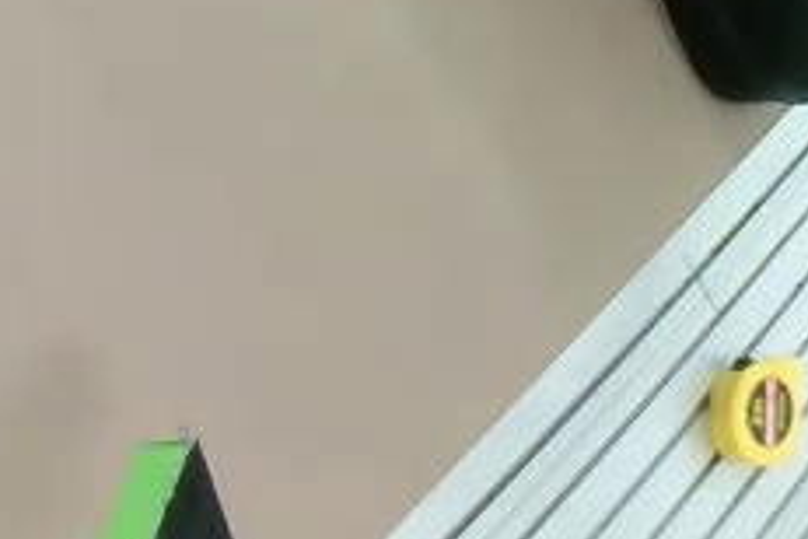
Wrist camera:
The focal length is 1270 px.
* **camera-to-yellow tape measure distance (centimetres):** 67.7
